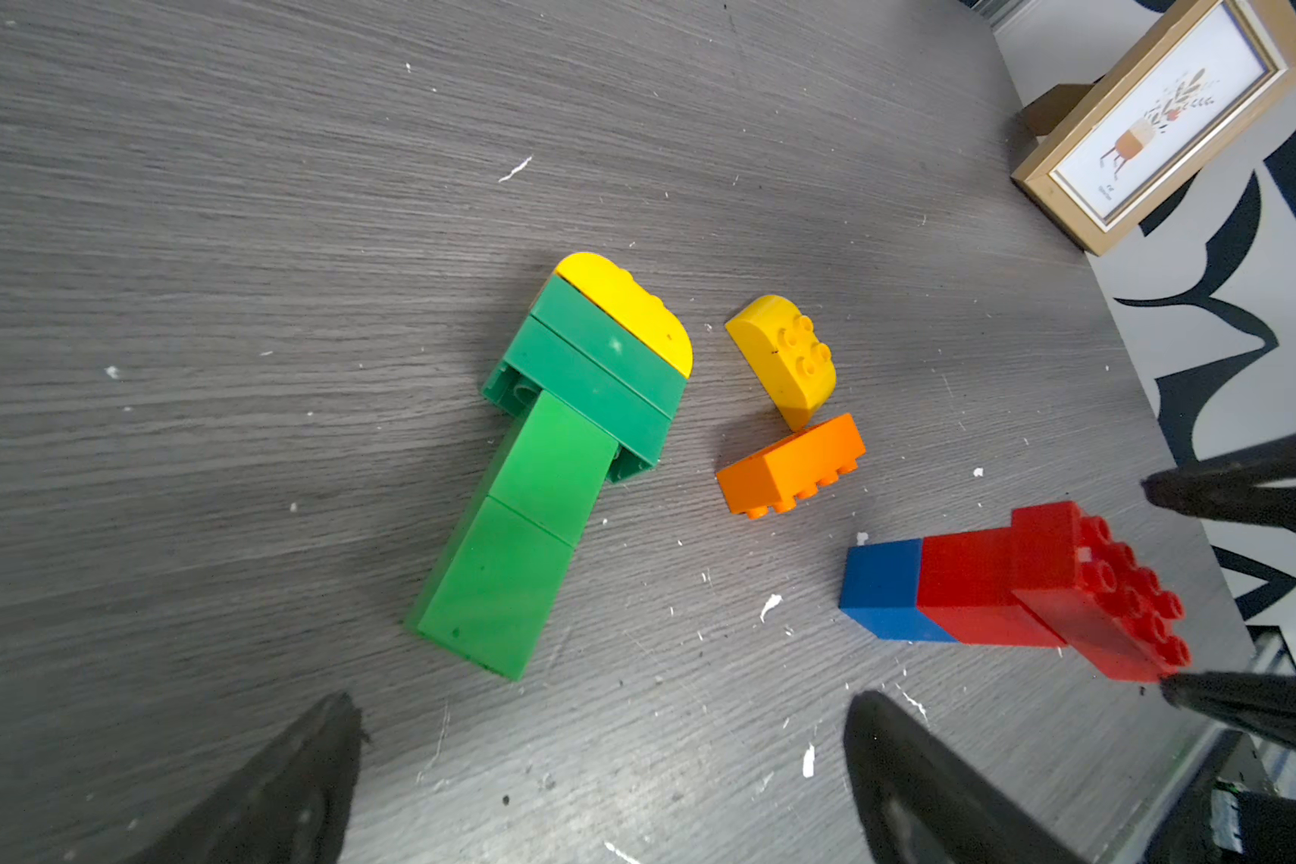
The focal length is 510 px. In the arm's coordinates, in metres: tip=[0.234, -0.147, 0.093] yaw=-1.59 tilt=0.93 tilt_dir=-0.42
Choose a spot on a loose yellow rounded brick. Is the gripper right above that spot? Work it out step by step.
Loose yellow rounded brick: at (787, 357)
Where the gripper would land: (479, 693)
Gap right in the image ≈ 0.132 m
Gap up in the image ≈ 0.134 m
Image right, in the arm's axes = (cos(yaw), sin(yaw)) = (cos(-1.59), sin(-1.59)) = (-0.019, -1.000)
Image up, in the arm's axes = (-sin(yaw), cos(yaw)) = (1.000, -0.019)
Move = gap right * image right + gap up * image up = 0.132 * (-0.019, -1.000) + 0.134 * (1.000, -0.019) = (0.131, -0.135) m
New position = tip + move = (0.234, -0.147) + (0.131, -0.135) = (0.365, -0.282) m
Distance to move = sqrt(0.131^2 + (-0.135)^2) = 0.188 m
Lined up (within 0.02 m)? 0.188 >= 0.02, so no
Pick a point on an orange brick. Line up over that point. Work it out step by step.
Orange brick: at (789, 463)
Where the gripper would land: (479, 693)
Gap right in the image ≈ 0.113 m
Gap up in the image ≈ 0.077 m
Image right, in the arm's axes = (cos(yaw), sin(yaw)) = (cos(-1.59), sin(-1.59)) = (-0.019, -1.000)
Image up, in the arm's axes = (-sin(yaw), cos(yaw)) = (1.000, -0.019)
Move = gap right * image right + gap up * image up = 0.113 * (-0.019, -1.000) + 0.077 * (1.000, -0.019) = (0.075, -0.114) m
New position = tip + move = (0.234, -0.147) + (0.075, -0.114) = (0.309, -0.261) m
Distance to move = sqrt(0.075^2 + (-0.114)^2) = 0.136 m
Lined up before moving (within 0.02 m)? 0.136 >= 0.02, so no
